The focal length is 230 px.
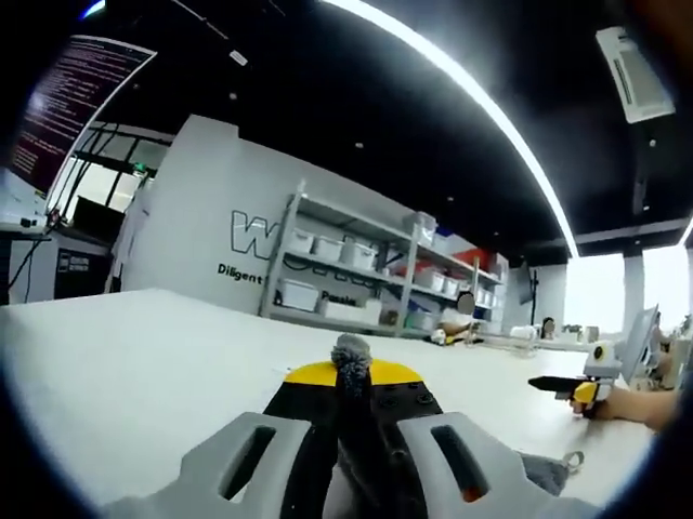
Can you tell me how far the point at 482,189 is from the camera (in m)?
2.801

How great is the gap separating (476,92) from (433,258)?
255.2 cm

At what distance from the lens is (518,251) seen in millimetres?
4437

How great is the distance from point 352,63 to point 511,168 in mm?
2237

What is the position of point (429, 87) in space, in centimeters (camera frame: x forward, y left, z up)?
(151.0, -68.4, 150.8)

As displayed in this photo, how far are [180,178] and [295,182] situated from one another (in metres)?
1.467

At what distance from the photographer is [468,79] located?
112.3cm

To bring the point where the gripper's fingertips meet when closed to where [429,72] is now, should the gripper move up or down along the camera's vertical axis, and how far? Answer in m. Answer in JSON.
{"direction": "up", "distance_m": 1.604}

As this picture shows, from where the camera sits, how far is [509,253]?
4661 mm

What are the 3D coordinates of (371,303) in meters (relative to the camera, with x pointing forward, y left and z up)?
(2.672, -0.243, -0.525)

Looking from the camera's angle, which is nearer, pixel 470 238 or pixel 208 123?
pixel 208 123

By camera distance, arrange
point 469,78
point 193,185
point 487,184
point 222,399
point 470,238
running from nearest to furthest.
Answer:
point 222,399 < point 469,78 < point 193,185 < point 487,184 < point 470,238

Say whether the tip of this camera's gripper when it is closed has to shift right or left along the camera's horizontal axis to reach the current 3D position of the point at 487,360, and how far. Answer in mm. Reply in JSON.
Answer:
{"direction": "right", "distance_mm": 559}

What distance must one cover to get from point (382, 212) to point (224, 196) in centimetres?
223.3

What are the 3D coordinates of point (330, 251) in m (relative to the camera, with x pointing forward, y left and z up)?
(2.412, 0.216, 0.078)

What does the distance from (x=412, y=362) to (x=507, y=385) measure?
306 mm

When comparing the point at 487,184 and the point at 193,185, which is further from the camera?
the point at 487,184

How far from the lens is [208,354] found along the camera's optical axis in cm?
32.2

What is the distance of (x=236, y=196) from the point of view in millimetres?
2387

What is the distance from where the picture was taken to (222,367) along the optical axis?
0.968 feet

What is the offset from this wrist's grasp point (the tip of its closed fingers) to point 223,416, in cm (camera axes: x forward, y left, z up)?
(4.3, 13.0, -11.3)

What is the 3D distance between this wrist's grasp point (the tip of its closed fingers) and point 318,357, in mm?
450

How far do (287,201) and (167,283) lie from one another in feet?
5.762

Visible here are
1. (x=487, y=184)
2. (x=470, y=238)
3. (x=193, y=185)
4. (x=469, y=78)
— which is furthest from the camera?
(x=470, y=238)

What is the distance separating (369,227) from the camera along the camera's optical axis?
2725 mm

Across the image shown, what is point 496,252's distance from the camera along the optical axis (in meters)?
4.759

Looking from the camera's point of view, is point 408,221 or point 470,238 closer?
point 408,221
